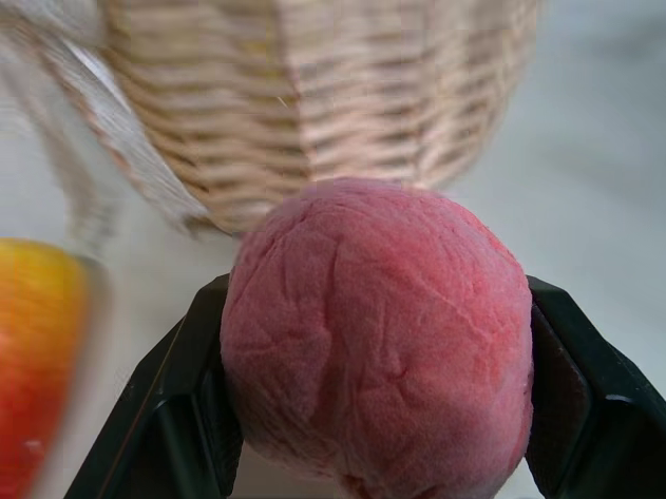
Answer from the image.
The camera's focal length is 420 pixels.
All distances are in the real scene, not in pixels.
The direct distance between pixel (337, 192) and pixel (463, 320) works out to 0.028 m.
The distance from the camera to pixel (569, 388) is 0.063 m.
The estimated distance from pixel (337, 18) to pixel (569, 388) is 0.089 m.
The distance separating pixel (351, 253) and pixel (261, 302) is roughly 0.016 m.
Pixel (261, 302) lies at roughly 0.064 m from the camera.
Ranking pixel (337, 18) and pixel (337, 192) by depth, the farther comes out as pixel (337, 18).
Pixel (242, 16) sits 0.093 m from the camera.
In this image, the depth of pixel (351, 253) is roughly 0.061 m.
